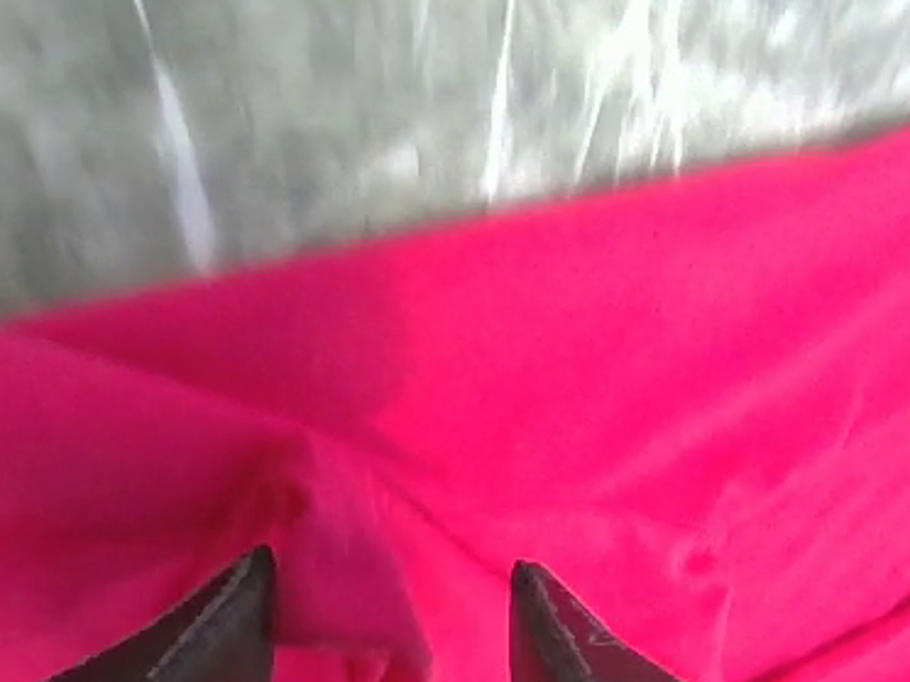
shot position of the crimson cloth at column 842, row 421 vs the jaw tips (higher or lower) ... Higher
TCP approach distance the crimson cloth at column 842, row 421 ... 10.0 centimetres
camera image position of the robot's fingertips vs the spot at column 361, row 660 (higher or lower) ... Higher
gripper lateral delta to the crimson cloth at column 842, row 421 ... Right: 12.0 centimetres
